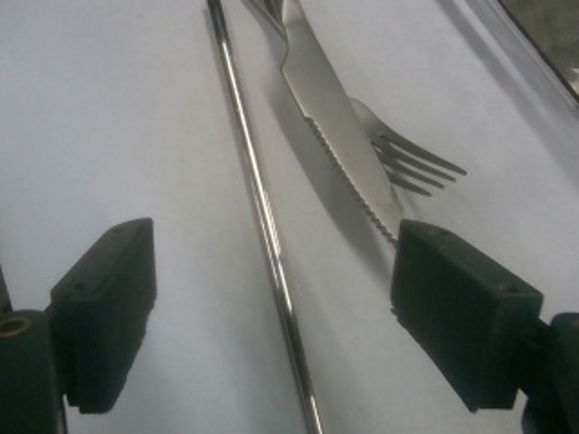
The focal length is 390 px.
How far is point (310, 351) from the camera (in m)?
0.140
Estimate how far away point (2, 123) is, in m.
0.164
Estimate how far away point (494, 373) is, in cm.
6.9
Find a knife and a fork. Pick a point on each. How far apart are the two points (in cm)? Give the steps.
Knife: at (310, 75), depth ~ 15.6 cm
Fork: at (409, 161), depth ~ 16.2 cm
Difference across the image ~ 5.4 cm
Depth difference = 16.2 - 15.6 = 0.6 cm
Straight-line distance = sqrt(difference across the image**2 + depth difference**2) = sqrt(5.4**2 + 0.6**2) = 5.4 cm
